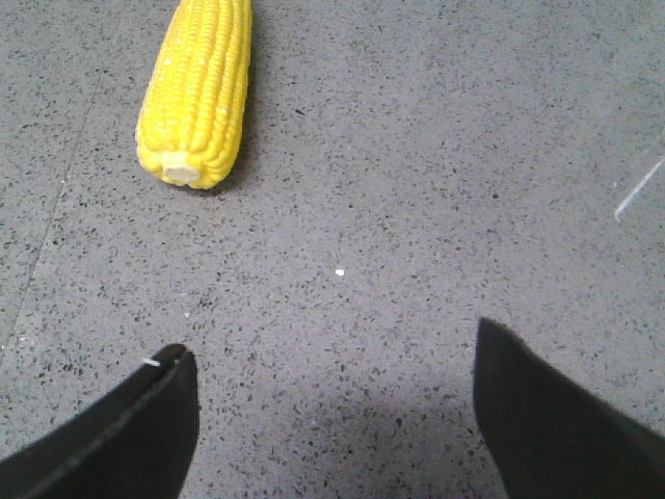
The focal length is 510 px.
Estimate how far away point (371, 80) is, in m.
0.33
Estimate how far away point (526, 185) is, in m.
0.29
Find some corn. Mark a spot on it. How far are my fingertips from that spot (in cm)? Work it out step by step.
Where the fingertips would meet: at (342, 377), depth ≈ 11.7 cm
Corn: at (190, 116), depth ≈ 24.8 cm
Ahead = object depth - fingertip depth = 24.8 - 11.7 = 13.1 cm
Right of the fingertips ≈ -7.0 cm
Down from the fingertips ≈ -9.0 cm
Total distance = √(ahead² + right² + down²) = √(13.1² + (-7.0)² + (-9.0)²) = 17.4 cm
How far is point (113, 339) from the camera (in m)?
0.23
